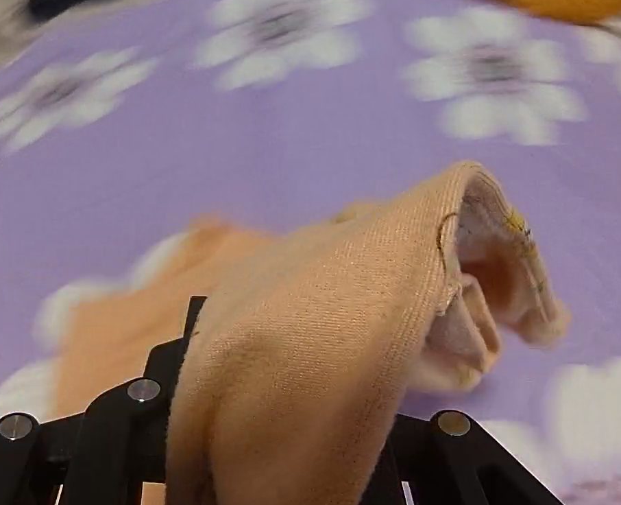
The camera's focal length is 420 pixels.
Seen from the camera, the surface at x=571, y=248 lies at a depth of 11.9 inches.
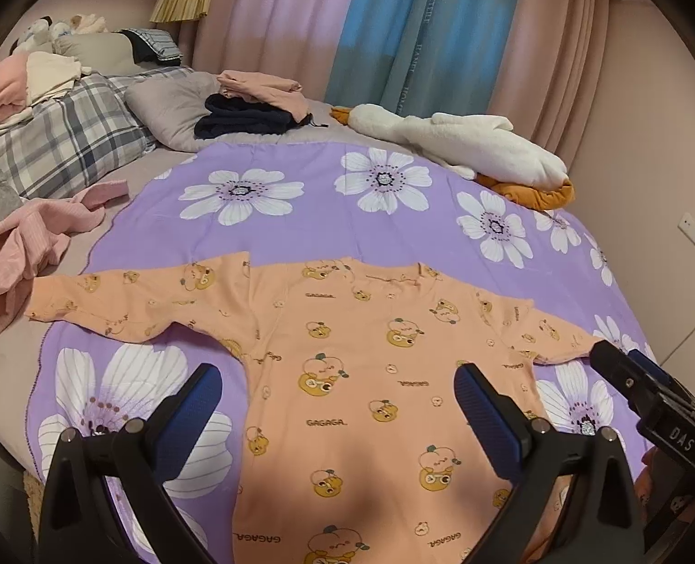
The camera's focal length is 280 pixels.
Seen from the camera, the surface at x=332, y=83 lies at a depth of 45.4 inches.
